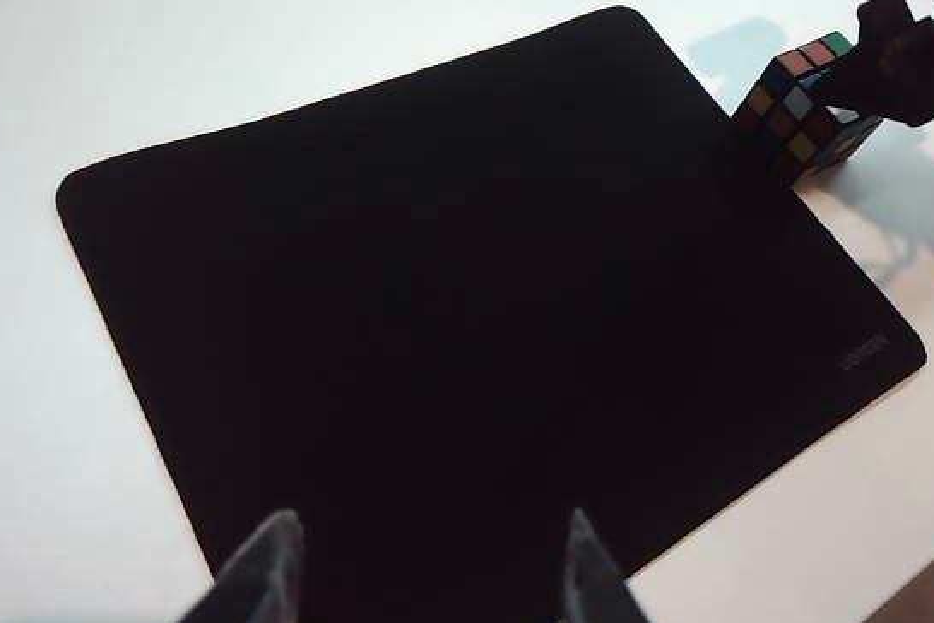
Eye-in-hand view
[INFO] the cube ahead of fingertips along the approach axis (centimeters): 35.9
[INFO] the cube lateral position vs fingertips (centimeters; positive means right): 17.7
